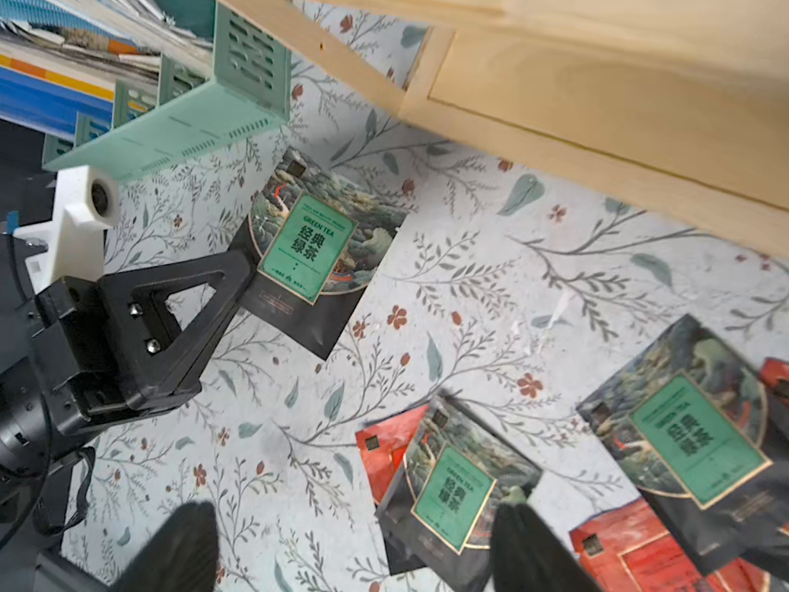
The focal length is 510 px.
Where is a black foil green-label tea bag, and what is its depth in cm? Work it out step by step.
Position in the image: (727, 464)
Endpoints: (644, 497), (771, 395)
Apparent span = √((771 - 644)² + (497 - 395)²) = 163 px
Real span ≈ 7.8 cm
Distance = focal length × real span / apparent span = 510 × 7.8 / 163 = 24.4 cm
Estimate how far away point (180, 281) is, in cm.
28.6
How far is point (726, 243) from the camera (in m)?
0.270
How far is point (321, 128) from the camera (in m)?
0.472
